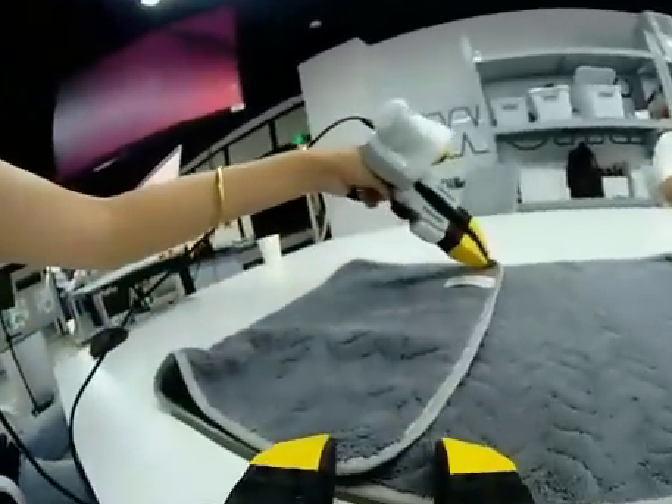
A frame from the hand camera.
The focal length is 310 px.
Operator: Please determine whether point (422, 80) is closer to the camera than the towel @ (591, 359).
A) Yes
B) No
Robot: B
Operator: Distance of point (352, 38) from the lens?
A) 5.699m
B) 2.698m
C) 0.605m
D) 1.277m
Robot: B
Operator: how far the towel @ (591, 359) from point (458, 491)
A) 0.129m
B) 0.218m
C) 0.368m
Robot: A
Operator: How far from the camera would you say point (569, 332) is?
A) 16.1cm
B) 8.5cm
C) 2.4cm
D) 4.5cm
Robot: A
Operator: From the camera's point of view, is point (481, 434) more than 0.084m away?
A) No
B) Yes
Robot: B
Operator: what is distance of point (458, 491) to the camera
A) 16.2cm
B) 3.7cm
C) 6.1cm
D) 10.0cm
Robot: C
